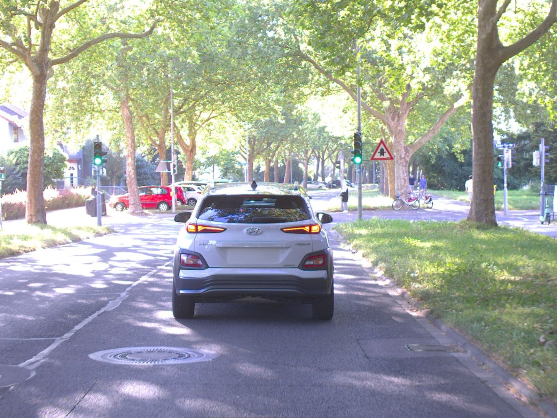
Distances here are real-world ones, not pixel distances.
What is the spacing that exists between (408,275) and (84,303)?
5.40 meters

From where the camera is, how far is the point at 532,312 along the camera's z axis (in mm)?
12566

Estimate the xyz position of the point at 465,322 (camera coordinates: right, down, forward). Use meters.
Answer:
(1.94, 1.17, 12.39)

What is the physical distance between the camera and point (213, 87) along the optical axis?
73052 millimetres

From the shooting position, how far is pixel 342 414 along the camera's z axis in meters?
8.17

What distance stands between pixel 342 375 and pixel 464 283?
257 inches

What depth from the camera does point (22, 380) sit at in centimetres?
938

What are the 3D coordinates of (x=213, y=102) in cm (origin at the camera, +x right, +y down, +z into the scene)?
(-424, -691, 7814)

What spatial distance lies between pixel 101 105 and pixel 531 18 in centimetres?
2940

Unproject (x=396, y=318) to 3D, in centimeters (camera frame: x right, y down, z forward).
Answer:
(138, 127, 1393)

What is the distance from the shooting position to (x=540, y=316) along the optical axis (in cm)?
1223

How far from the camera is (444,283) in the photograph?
1605 cm

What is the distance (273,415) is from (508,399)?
1.85 meters

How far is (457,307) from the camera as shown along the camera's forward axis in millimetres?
13531

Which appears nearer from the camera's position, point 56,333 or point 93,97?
point 56,333

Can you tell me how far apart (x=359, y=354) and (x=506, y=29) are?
71.1 ft

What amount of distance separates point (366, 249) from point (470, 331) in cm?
1485

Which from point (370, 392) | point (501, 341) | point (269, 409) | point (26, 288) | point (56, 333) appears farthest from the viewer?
point (26, 288)

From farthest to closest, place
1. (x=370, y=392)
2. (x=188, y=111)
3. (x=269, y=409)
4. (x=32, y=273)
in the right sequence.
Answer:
1. (x=188, y=111)
2. (x=32, y=273)
3. (x=370, y=392)
4. (x=269, y=409)

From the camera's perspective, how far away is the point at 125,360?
10.7 metres

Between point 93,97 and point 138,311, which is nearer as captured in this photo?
point 138,311

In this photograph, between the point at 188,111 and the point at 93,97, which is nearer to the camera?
the point at 93,97

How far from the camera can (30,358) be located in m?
10.7
